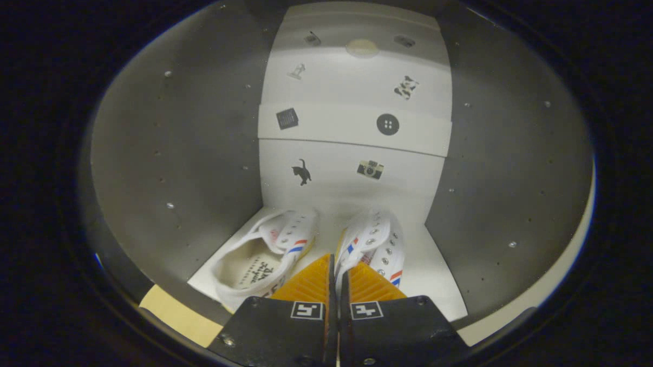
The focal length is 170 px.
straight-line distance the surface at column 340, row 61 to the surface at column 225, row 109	22.5cm
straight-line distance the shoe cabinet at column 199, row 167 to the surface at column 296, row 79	24.4cm
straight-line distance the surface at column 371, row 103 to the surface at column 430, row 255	33.0cm
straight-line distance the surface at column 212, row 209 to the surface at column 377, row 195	29.0cm
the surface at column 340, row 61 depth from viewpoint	24.8cm
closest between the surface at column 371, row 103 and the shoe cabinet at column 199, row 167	The shoe cabinet at column 199, row 167
